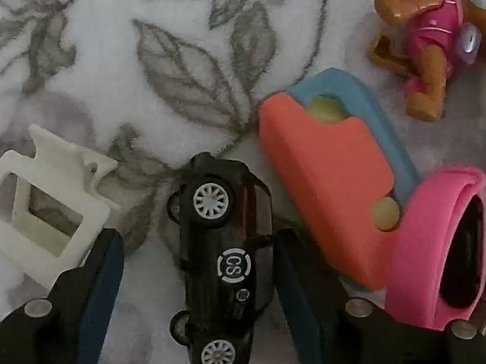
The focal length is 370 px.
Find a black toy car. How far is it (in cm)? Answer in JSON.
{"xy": [220, 209], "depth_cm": 10.0}
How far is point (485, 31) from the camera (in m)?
0.098
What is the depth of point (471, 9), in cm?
10.0
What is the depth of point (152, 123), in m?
0.139
